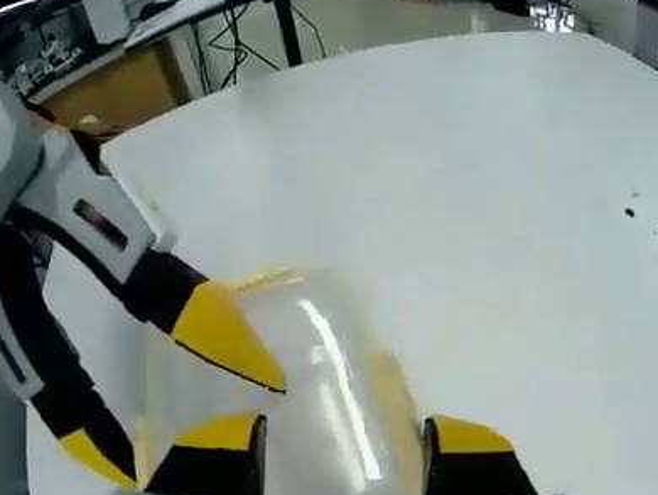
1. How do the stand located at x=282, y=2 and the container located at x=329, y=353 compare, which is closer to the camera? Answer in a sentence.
That would be the container.
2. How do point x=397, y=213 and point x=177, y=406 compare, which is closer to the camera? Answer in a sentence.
That would be point x=177, y=406.
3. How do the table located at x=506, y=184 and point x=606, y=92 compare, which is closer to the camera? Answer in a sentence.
That would be the table located at x=506, y=184.
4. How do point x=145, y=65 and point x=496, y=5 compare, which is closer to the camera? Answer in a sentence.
That would be point x=145, y=65.
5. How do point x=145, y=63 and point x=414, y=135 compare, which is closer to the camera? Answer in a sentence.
That would be point x=414, y=135.
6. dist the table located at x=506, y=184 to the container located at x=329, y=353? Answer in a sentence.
It's about 216 mm.
